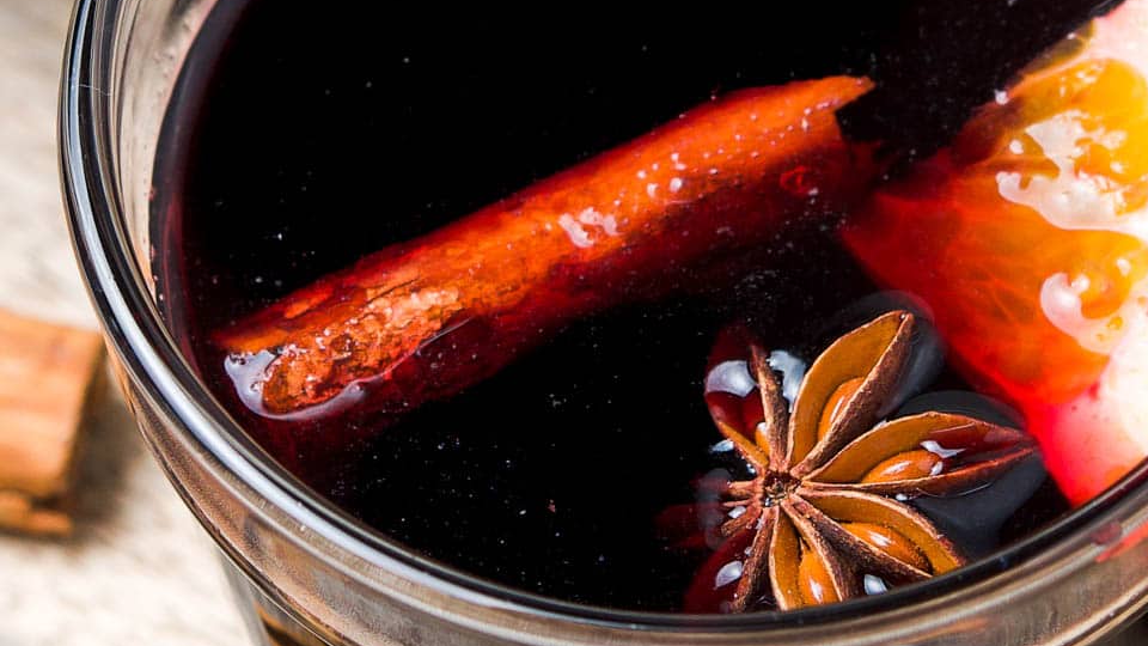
Seen from the camera, the glass rim seen at 675,627 lies at a depth of 9.7 inches.
Seen from the camera, pixel 903,383 lies at a depth of 10.7 inches.
Seen from the camera, the cinnamon stick in wine seen at 549,257 lies at a depth of 11.1 inches.
Seen from the camera, the orange slice seen at 1106,223 lies at a depth of 11.1 inches.
Seen from the camera, the star anise in wine seen at 834,473 lies at a depth of 10.5 inches.
Seen from the camera, pixel 519,16 lies at a depth of 11.7 inches.
The camera sees pixel 927,189 at a depth of 11.2 inches.
From where the picture was taken, pixel 842,213 is about 11.2 inches away.
